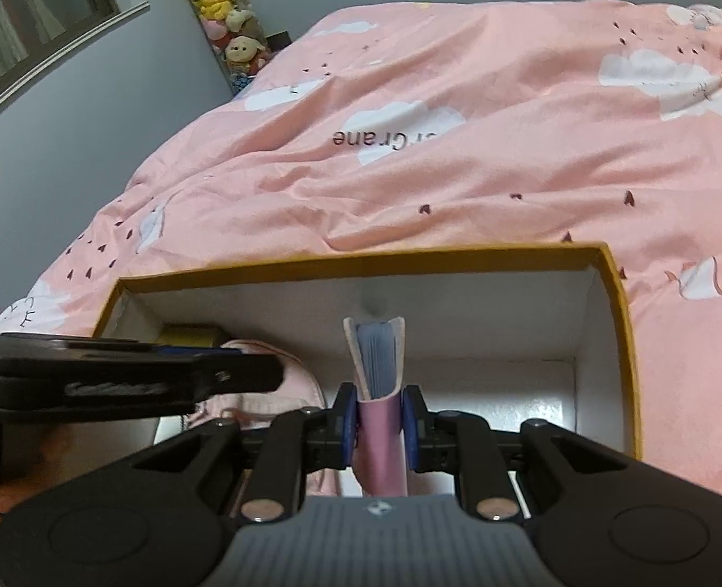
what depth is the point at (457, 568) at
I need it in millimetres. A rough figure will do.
About 43 millimetres

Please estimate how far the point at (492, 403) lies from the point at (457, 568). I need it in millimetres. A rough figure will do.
About 202 millimetres

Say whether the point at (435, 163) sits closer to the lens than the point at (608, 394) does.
Nope

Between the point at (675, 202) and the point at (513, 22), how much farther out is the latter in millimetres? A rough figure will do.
About 145 millimetres

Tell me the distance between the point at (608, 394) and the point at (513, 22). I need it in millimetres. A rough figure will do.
About 478 millimetres

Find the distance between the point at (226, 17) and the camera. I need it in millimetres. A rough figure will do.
About 1501 millimetres

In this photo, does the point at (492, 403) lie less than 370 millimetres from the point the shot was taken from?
Yep

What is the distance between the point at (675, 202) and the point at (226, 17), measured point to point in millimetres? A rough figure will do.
About 1983 millimetres

